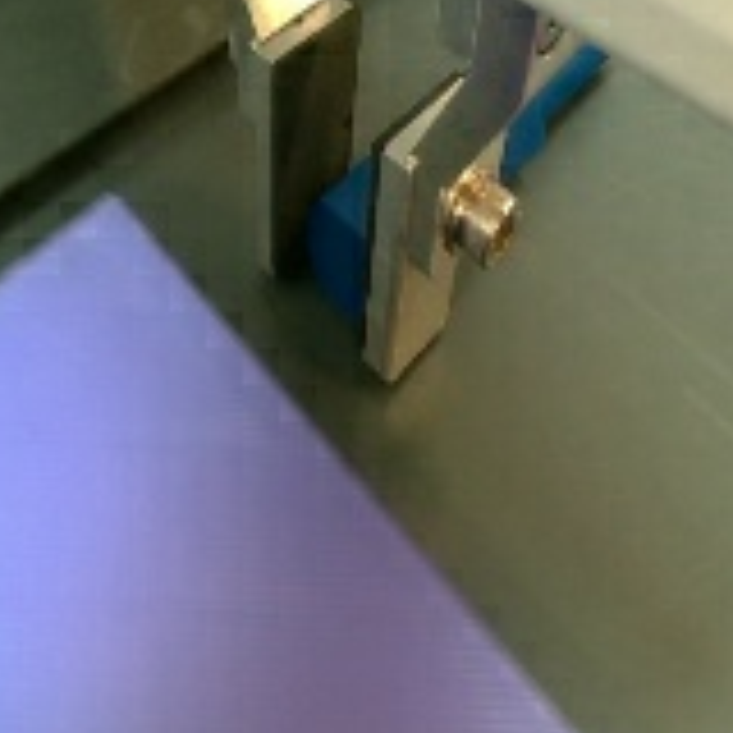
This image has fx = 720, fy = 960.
Which is further off, the spot at pixel (130, 167) or the spot at pixel (400, 268)? The spot at pixel (130, 167)
If I'm looking through this camera, how far away is the spot at pixel (16, 57)? 15.4 centimeters
need distance the lavender board at (144, 666) to the spot at pixel (703, 501) 11.3 centimeters
